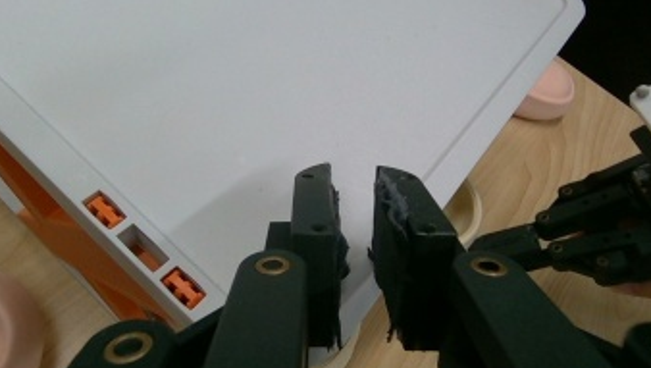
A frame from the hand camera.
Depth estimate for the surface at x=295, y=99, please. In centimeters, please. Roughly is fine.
That's 13 centimeters.
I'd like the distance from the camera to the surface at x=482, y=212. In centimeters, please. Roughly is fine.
35 centimeters.
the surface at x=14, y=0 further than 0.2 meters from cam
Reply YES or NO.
NO
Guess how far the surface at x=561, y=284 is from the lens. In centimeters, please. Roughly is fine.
It's about 34 centimeters away.
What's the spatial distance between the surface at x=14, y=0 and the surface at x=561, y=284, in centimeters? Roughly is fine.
The distance is about 38 centimeters.
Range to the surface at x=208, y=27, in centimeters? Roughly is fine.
Maybe 14 centimeters.
